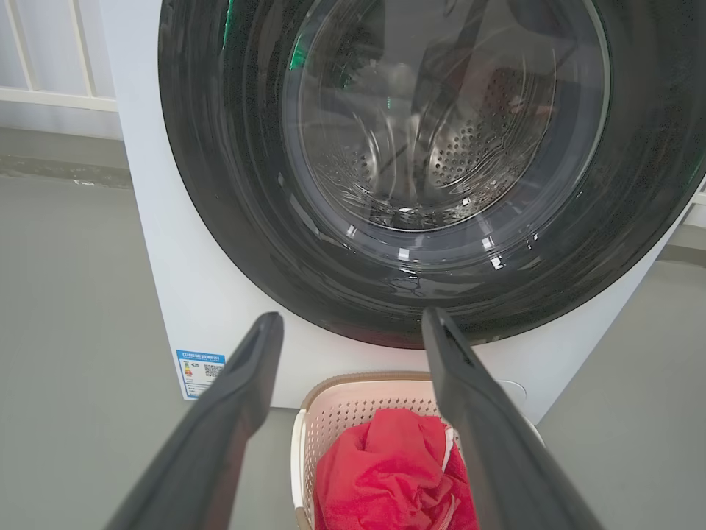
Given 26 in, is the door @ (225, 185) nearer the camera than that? Yes
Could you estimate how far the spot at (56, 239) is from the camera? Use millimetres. 831 mm
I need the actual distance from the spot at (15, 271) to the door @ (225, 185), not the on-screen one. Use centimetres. 72.5 cm
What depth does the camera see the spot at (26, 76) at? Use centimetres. 94.5 cm
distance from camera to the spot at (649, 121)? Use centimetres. 27.8 cm
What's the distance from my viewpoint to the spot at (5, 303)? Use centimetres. 66.9 cm
